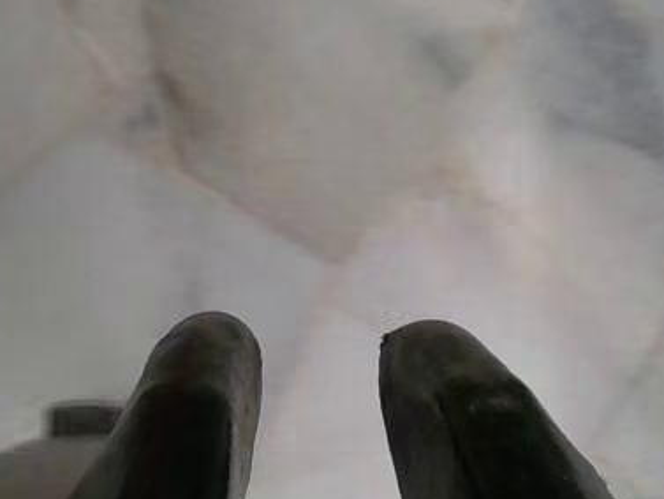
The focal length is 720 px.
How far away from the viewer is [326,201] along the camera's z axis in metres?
0.643

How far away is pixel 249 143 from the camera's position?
0.639 metres

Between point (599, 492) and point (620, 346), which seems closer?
point (599, 492)

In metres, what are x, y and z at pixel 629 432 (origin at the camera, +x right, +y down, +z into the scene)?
(0.273, 0.169, 0.659)

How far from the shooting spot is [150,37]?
637mm

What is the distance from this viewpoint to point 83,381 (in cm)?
61.6

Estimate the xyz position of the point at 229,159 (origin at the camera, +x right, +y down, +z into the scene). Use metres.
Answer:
(-0.091, -0.079, 0.637)

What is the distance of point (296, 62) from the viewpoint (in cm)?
64.7

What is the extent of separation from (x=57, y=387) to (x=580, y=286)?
479 millimetres

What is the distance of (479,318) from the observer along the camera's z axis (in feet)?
2.135

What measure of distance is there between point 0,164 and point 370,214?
32.9 centimetres

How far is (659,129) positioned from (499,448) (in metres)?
0.684

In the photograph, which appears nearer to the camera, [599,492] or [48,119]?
[599,492]

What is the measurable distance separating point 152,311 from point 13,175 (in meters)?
0.170

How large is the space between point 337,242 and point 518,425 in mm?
576

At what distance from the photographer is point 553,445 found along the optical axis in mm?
65

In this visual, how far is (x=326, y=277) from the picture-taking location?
640 mm

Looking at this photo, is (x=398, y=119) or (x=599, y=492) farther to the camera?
(x=398, y=119)

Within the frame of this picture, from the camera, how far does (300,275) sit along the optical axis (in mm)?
638

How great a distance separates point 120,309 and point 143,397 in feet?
1.896

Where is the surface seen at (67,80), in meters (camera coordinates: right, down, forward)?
(-0.233, -0.149, 0.629)
